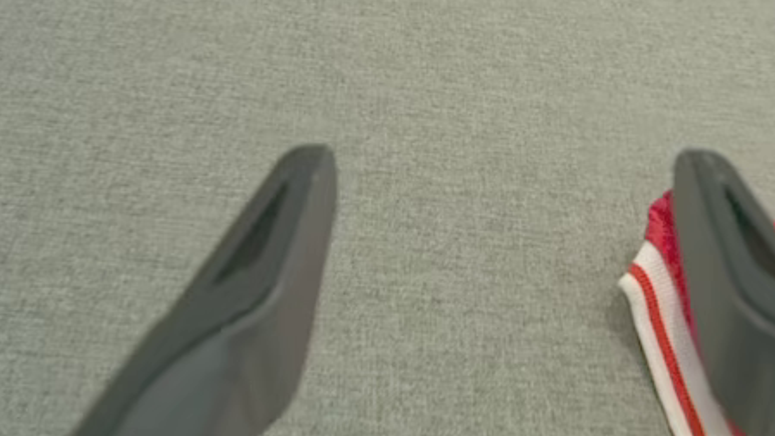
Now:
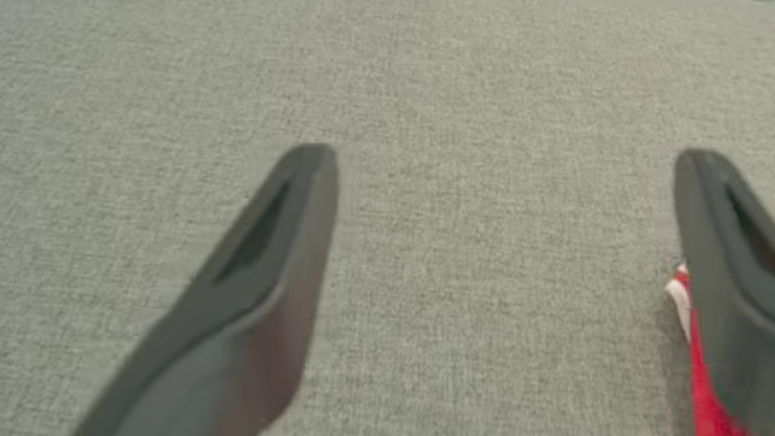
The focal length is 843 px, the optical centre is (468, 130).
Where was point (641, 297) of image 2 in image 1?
[589, 290]
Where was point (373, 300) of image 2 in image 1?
hidden
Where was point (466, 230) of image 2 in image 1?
[397, 214]
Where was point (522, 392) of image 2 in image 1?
[455, 404]
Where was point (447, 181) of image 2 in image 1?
[377, 158]
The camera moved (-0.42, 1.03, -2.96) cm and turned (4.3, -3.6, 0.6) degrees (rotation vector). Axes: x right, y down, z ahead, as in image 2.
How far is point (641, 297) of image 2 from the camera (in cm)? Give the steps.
Match in image 1: (589, 290)
Lens distortion: small
Corrected for the turn = (589, 290) rotated by (-4.3, 3.6, -0.6) degrees = (648, 357)
Shift in y = 357 - 297 = 60 px
Pixels from centre = 357 - 130 = 227 px
Depth = (focal length * move down - pixels from centre * move ahead) / shift = (843 * 1.03 - 227 * (-2.96)) / 60 = (868.29 - (-671.92)) / 60 = 1540.21 / 60 = 25.7 cm
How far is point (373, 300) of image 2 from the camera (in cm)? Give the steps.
Match in image 1: hidden, so can't triangulate
Estimated depth ~ 24.2 cm
